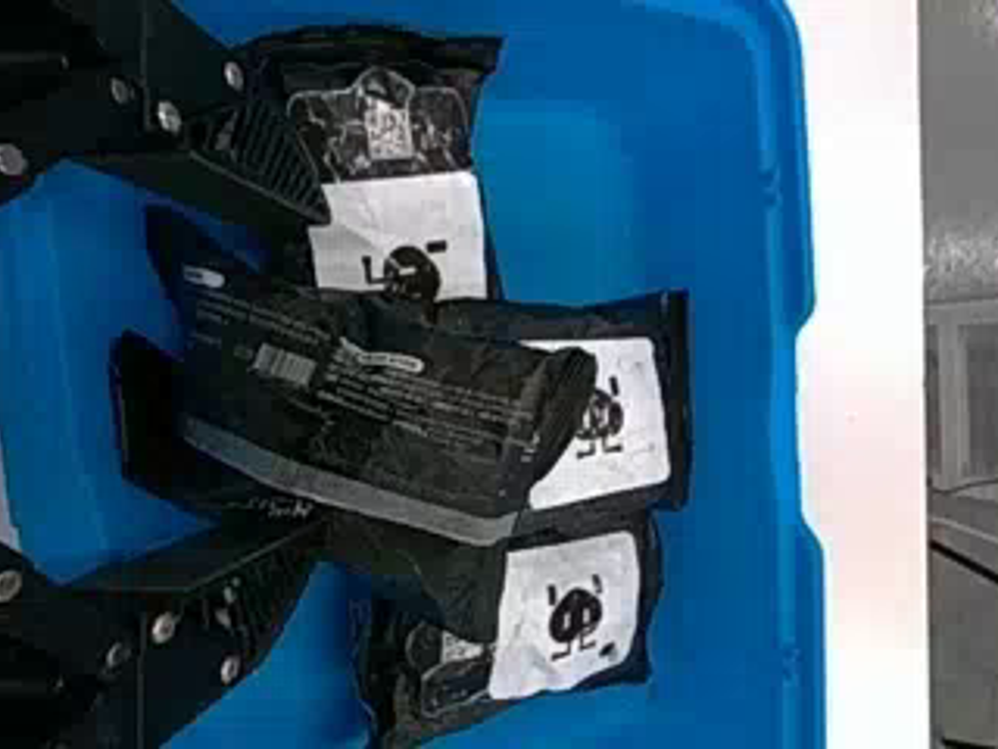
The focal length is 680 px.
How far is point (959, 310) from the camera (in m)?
1.04
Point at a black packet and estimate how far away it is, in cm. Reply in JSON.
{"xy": [441, 681], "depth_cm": 22.5}
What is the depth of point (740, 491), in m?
0.27
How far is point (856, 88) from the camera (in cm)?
36.7
